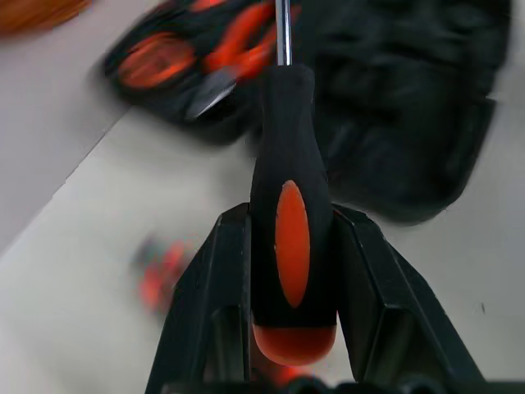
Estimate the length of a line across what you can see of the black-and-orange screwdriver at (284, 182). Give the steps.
Real span: about 1.9 cm
Edges: (253, 183), (326, 181)
Apparent span = sqrt((326 - 253)^2 + (183 - 181)^2) = 73 px
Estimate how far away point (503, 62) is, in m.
0.23
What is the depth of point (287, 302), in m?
0.07
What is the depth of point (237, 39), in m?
0.25
